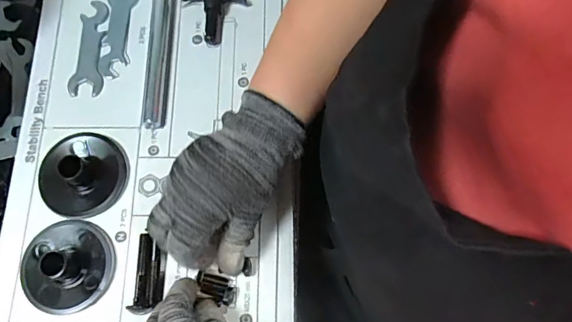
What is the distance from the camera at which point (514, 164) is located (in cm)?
18.6

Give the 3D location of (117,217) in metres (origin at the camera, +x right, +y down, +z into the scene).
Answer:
(-0.138, 0.046, 0.358)

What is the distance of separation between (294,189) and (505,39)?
0.670 ft

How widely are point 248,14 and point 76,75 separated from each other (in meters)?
0.165

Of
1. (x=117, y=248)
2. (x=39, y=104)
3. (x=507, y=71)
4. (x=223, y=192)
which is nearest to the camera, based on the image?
(x=507, y=71)

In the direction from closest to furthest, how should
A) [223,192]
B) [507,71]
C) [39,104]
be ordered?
[507,71] → [223,192] → [39,104]

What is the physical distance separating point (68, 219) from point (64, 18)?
0.190 metres

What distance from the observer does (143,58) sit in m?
0.405

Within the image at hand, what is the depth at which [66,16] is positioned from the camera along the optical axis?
1.347 feet

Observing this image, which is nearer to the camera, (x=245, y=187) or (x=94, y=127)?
(x=245, y=187)

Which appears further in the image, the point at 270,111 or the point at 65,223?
the point at 65,223

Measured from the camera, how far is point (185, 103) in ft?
1.282

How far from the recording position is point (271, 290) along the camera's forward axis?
0.341 meters

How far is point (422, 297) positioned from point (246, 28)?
284mm

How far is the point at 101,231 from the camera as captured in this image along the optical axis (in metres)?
0.355

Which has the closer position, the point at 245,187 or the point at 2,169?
the point at 245,187

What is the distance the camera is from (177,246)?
0.289 meters

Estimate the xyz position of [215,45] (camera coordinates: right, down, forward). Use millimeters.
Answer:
(-64, -103, 402)

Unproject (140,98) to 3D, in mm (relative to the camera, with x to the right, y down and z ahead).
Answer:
(-129, -55, 389)

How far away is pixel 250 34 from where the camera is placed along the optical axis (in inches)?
16.08

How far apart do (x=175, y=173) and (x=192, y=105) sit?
0.104 meters

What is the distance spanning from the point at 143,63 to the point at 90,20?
0.222ft

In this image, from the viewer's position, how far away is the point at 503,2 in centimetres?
19.7
